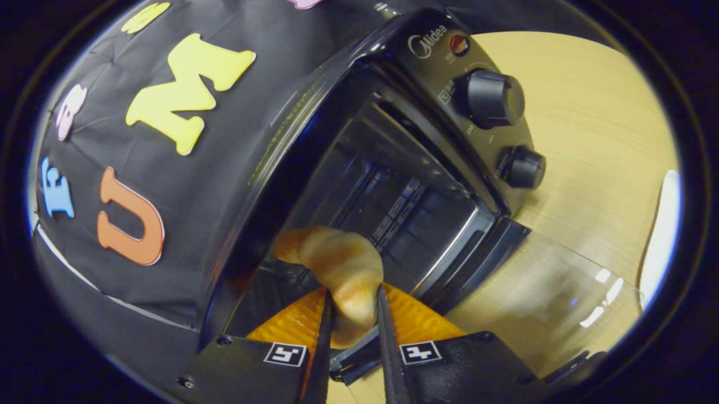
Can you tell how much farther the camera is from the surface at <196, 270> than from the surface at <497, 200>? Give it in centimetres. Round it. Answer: about 35 cm
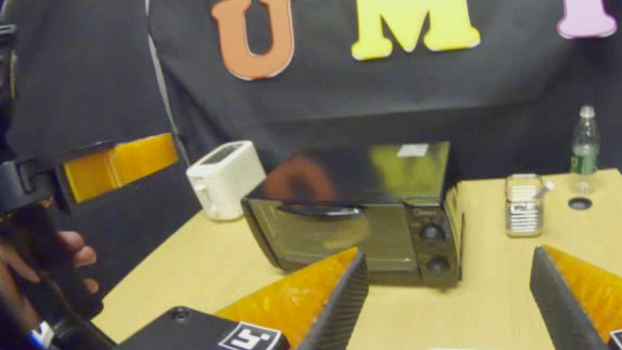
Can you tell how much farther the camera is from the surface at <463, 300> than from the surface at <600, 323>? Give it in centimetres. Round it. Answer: about 40 cm
